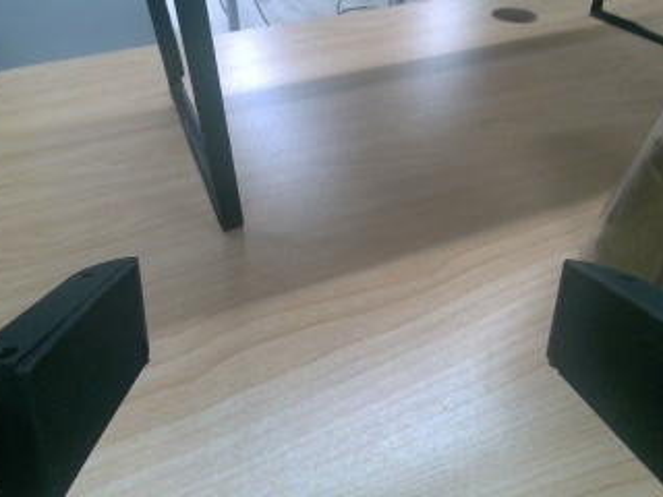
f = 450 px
Is the spot at (34,288) nearer the camera than the spot at (342,398), or is it the reverse?
=> The spot at (342,398).
So how much further back is the spot at (175,174) than the spot at (423,286), then (centimetres)? Roughly is fine.
=> 6 centimeters.
Could you check if the spot at (268,160) is closer to the camera than 10 centimeters?
=> No.
Depth of the spot at (454,261) from the viewer (centimetres)? Roughly is fine.
=> 25 centimeters.
Work out how far the spot at (438,216) is from the camera's viewpoint. Report lengths in centimetres. Roughly is fine.
=> 28 centimeters.
Find the real distance, not the image one, between the spot at (438,216) and the spot at (268,160). Report lengths in centimetres. Roughly is fine.
=> 12 centimeters.
How far are the spot at (175,174) and the spot at (34,288) from each other (centimetres)? Roughly is fine.
=> 11 centimeters.
